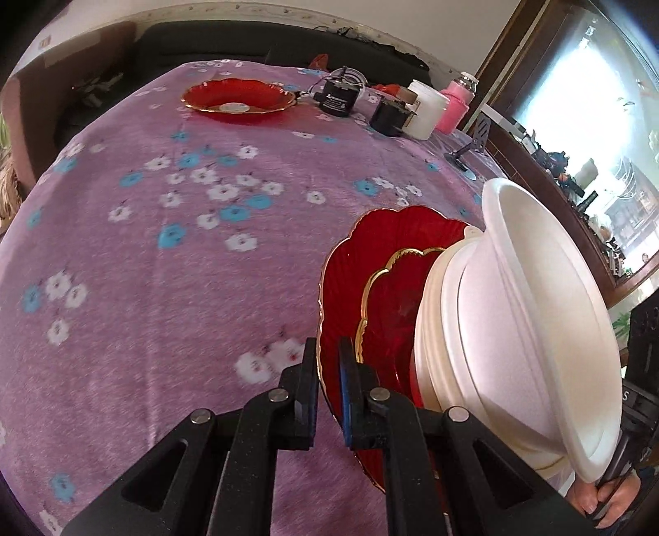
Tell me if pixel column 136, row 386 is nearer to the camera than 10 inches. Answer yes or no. Yes.
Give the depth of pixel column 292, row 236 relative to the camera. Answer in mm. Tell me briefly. Pixel column 292, row 236 has a depth from the camera of 194 millimeters.
